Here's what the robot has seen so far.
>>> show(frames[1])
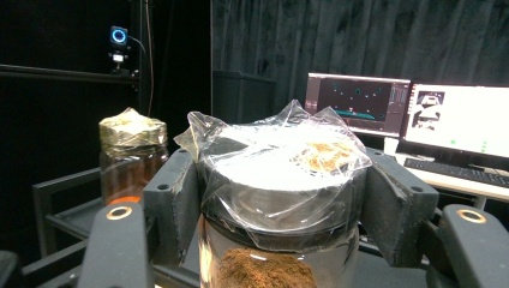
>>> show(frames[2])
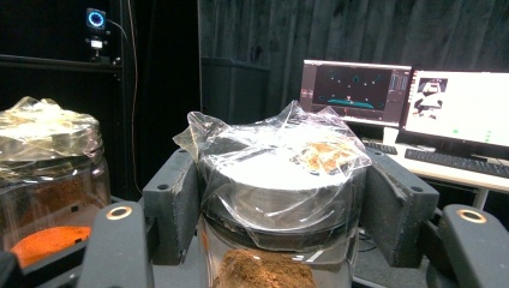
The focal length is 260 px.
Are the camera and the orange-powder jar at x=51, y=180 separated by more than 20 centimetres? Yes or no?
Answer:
No
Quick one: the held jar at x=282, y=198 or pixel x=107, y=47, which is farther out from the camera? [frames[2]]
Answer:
Pixel x=107, y=47
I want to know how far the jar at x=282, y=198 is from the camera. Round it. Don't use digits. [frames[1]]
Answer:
Seven centimetres
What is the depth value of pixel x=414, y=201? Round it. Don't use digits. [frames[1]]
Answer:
Seven centimetres
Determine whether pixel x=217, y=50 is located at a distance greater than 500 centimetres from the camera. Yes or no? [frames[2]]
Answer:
No
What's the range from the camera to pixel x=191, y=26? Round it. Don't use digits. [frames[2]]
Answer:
One hundred nineteen centimetres
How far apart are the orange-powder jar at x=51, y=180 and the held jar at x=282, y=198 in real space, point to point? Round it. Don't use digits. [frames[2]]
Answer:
Thirteen centimetres
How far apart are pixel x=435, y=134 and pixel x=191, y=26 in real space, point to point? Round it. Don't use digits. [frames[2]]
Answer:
One hundred fifty-four centimetres
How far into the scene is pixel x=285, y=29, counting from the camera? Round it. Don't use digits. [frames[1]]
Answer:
Two hundred nineteen centimetres
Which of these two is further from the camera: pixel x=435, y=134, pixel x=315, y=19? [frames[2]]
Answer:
Pixel x=315, y=19
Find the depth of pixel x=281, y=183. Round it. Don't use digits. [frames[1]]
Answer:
Seven centimetres
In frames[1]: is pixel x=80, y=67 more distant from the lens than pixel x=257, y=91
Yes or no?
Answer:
No
